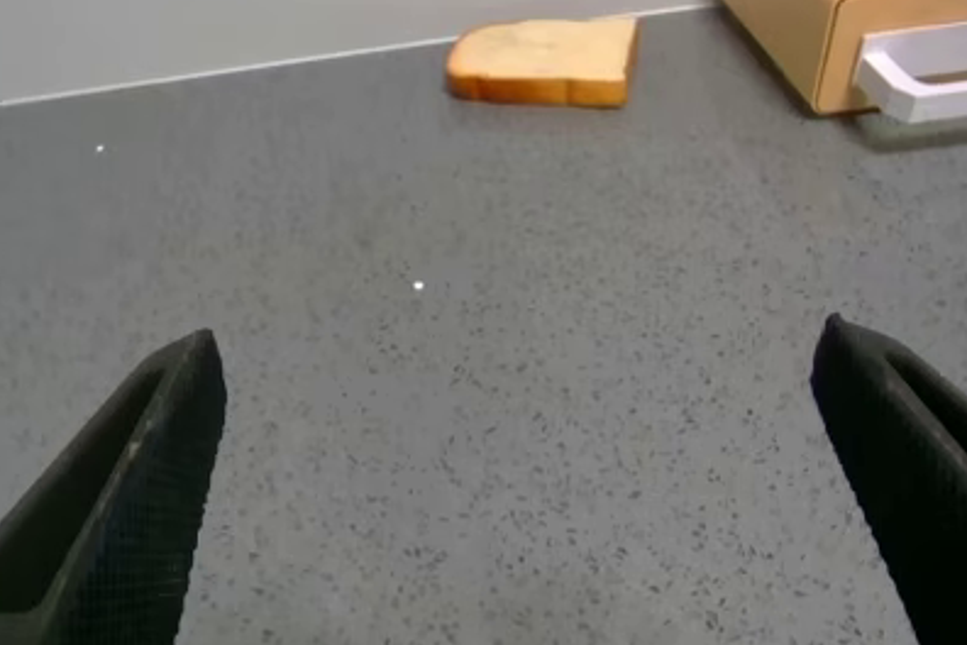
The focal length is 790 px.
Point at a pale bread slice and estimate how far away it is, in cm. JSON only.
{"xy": [538, 59], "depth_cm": 56.0}
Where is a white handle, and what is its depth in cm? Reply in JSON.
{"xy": [907, 54], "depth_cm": 46.7}
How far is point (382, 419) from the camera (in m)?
0.358
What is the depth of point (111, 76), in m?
0.655
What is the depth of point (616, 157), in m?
0.495
